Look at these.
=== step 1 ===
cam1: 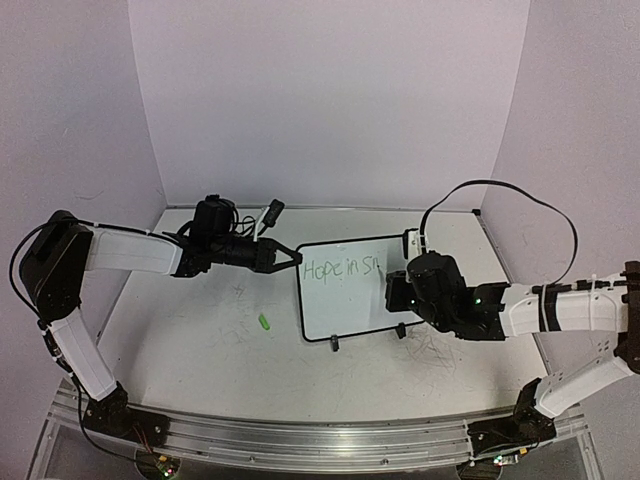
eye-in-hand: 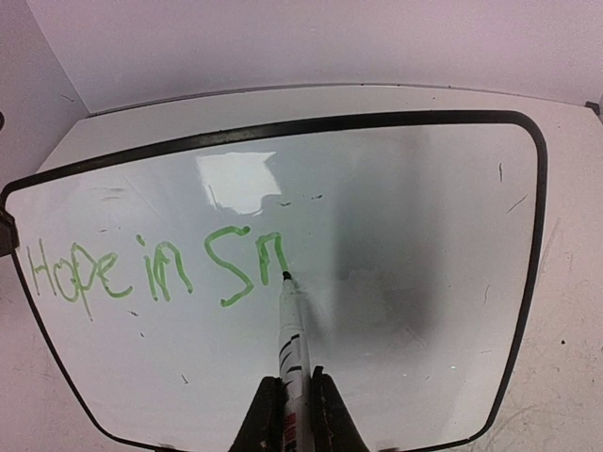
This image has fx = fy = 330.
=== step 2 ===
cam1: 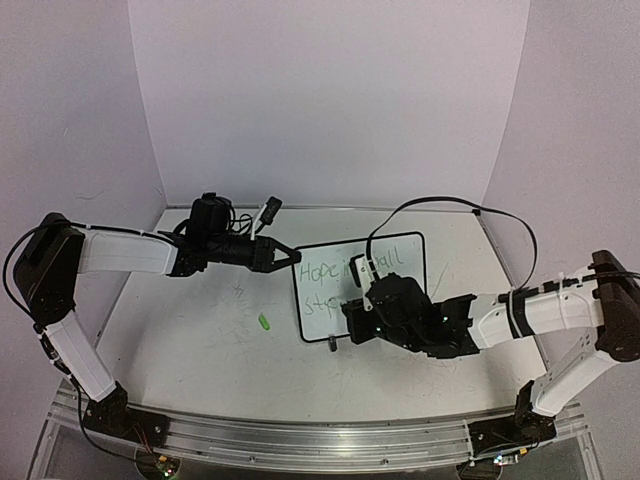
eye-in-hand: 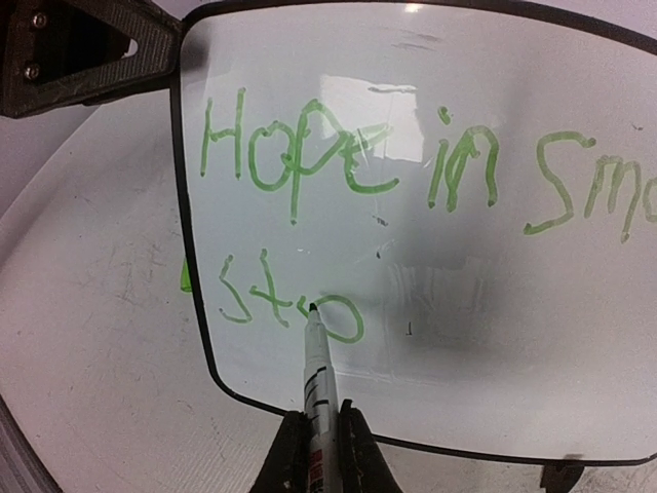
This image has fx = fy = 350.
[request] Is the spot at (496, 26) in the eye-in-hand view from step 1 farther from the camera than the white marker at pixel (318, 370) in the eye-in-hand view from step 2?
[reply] Yes.
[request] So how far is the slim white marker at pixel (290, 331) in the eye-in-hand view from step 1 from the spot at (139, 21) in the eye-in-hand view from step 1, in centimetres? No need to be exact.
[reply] 65 centimeters.
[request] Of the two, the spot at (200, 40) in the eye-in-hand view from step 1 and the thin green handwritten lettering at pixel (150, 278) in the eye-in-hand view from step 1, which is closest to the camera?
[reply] The thin green handwritten lettering at pixel (150, 278) in the eye-in-hand view from step 1.
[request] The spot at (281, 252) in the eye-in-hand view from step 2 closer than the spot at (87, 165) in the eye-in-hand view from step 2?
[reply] Yes.
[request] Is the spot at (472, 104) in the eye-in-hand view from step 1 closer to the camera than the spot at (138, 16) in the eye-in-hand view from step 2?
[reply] No.
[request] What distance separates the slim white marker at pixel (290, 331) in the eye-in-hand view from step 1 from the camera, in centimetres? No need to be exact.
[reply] 11 centimeters.
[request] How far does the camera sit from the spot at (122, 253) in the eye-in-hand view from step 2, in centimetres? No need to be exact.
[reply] 33 centimeters.
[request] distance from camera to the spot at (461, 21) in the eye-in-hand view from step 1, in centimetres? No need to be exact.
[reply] 38 centimeters.
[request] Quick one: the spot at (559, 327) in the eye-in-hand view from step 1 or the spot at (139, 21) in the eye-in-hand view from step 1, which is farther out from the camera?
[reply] The spot at (139, 21) in the eye-in-hand view from step 1.
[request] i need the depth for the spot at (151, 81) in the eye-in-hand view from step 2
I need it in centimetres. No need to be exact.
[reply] 11 centimeters.
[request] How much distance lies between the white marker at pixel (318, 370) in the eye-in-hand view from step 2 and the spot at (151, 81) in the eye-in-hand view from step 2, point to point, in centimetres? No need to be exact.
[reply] 12 centimeters.
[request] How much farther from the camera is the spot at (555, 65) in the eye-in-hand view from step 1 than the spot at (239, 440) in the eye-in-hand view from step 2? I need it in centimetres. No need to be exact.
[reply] 15 centimeters.
